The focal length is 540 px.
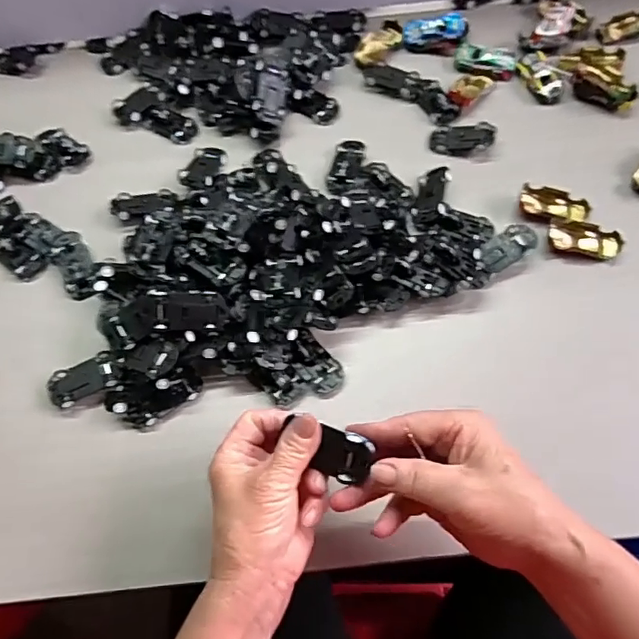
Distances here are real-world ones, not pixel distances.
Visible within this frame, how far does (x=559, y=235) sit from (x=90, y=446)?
1.442 feet

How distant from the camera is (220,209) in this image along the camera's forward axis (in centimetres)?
46.2

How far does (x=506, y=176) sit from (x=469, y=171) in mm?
35

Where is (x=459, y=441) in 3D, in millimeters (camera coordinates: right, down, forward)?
(82, 73, 311)

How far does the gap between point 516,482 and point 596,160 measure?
1.249 feet

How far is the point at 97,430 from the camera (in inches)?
16.89

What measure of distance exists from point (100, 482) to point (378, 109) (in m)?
0.452

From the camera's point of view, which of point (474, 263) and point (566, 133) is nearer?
point (474, 263)

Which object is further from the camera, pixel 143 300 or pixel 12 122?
pixel 12 122

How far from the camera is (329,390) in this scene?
1.442 ft

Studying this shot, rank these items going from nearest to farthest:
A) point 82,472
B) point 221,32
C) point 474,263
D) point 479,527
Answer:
point 479,527 → point 82,472 → point 474,263 → point 221,32

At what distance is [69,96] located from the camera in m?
0.613

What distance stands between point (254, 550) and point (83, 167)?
43.9cm

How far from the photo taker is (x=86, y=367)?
1.469ft

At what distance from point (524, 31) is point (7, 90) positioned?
582 millimetres

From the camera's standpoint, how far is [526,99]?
576 mm

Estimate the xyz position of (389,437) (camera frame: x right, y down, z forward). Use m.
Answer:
(0.043, 0.074, 0.327)

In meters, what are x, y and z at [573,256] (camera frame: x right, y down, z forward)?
(0.232, -0.055, 0.495)

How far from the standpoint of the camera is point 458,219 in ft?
1.633

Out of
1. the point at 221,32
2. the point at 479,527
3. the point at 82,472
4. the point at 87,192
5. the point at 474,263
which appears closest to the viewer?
the point at 479,527

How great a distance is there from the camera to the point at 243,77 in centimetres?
55.6

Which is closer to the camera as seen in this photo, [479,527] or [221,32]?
[479,527]

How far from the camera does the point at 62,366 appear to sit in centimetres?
45.1
